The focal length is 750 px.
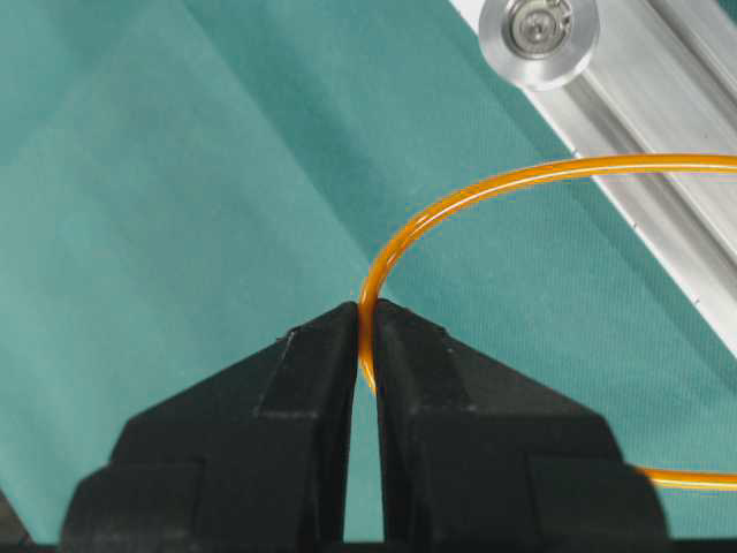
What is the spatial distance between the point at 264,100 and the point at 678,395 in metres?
0.19

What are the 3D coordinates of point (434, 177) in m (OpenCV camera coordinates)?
(0.026, -0.041, 0.280)

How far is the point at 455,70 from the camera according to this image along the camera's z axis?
0.892 ft

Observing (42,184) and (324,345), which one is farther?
(42,184)

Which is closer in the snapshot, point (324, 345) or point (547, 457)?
point (547, 457)

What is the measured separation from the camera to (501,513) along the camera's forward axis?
0.228 ft

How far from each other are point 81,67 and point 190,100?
0.187 ft

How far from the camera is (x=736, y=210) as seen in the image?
220 millimetres

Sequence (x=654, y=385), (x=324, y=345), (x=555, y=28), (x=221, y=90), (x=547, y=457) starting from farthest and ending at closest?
(x=221, y=90) > (x=654, y=385) > (x=555, y=28) > (x=324, y=345) > (x=547, y=457)

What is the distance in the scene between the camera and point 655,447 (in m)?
0.26

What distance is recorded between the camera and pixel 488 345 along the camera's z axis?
280mm

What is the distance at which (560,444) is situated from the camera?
0.08 meters

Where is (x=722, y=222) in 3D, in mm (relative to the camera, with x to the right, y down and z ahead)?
(107, -19, 222)

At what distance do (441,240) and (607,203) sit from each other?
0.199 ft

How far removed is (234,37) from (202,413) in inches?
9.73

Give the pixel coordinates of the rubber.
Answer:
(484,184)

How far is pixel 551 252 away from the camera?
0.27 metres

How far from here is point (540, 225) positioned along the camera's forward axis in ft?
0.88
